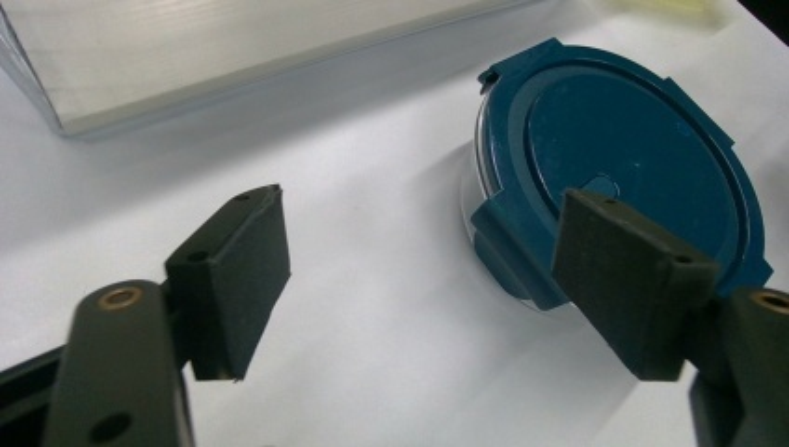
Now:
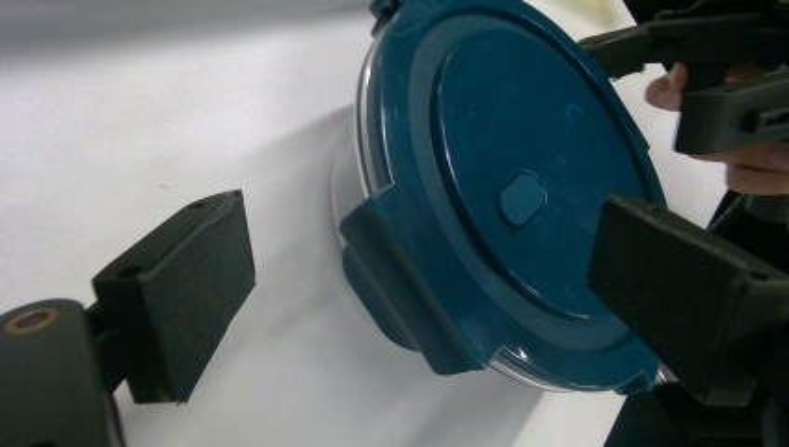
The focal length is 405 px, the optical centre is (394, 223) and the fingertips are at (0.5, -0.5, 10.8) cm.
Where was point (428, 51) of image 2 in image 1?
[521, 100]
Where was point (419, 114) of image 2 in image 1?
[516, 144]
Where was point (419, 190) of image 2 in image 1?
[519, 192]
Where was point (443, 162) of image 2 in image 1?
[535, 174]
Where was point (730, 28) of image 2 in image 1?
out of view
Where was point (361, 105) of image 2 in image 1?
[478, 139]
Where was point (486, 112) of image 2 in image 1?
[569, 136]
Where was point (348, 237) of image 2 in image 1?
[477, 225]
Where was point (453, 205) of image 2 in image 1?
[543, 200]
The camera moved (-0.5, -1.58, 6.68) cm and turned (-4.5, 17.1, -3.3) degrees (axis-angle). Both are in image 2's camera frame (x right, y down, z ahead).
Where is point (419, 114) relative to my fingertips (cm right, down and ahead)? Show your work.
In image 1: (516, 144)
Lens distortion: small
Corrected for the turn = (516, 144) rotated by (4.5, -17.1, 3.3) degrees = (398, 118)
Shift in x = 398 - 419 = -21 px
Pixels from centre = 398 - 394 = 4 px
Depth = (focal length * move right - pixels from centre * move ahead) / shift = (405 * (-0.5) - 4 * 6.68) / (-21) = (-202.5 - 26.72) / (-21) = -229.22 / (-21) = 10.9 cm
Right of the camera = (x - centre x) * depth / focal length = (419 - 394) * 10.9 / 405 = 0.7 cm
Down from the camera = (y - centre y) * depth / focal length = (114 - 223) * 10.9 / 405 = -2.9 cm
From the fingertips = (right, down, depth) - fingertips = (0.7, -2.9, 10.9) - (0.5, -0.5, 10.8) = (0.2, -2.4, 0.1) cm
Would the fingertips close on that exact spot? no
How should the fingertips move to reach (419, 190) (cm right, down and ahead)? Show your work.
In image 1: (519, 192)
Lens distortion: small
Corrected for the turn = (519, 192) rotated by (4.5, -17.1, 3.3) degrees = (397, 165)
Shift in y = 165 - 190 = -25 px
Pixels from centre = 165 - 223 = -58 px
Depth = (focal length * move down - pixels from centre * move ahead) / shift = (405 * (-1.58) - (-58) * 6.68) / (-25) = (-639.9 - (-387.44)) / (-25) = -252.46 / (-25) = 10.1 cm
Right of the camera = (x - centre x) * depth / focal length = (419 - 394) * 10.1 / 405 = 0.6 cm
Down from the camera = (y - centre y) * depth / focal length = (190 - 223) * 10.1 / 405 = -0.8 cm
From the fingertips = (right, down, depth) - fingertips = (0.6, -0.8, 10.1) - (0.5, -0.5, 10.8) = (0.1, -0.3, -0.7) cm
Would the fingertips close on that exact spot? yes
